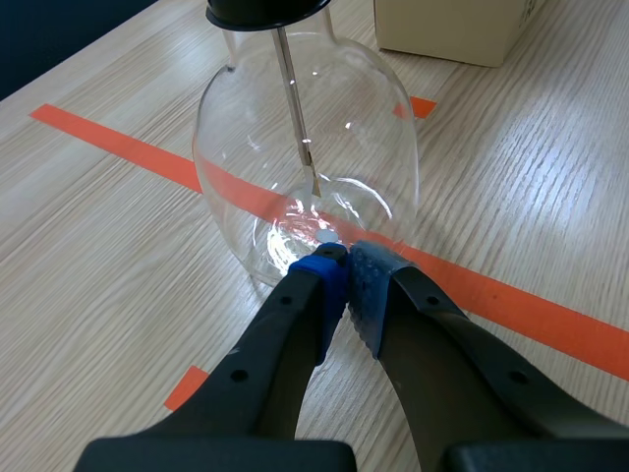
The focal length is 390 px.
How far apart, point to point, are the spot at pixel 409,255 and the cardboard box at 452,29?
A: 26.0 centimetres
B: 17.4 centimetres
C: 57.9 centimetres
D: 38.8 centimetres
B
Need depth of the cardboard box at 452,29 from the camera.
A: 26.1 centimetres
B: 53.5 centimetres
A
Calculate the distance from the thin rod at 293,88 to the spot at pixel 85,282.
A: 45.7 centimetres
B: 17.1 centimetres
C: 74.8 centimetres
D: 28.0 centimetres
B
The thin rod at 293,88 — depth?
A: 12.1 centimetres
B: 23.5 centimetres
A
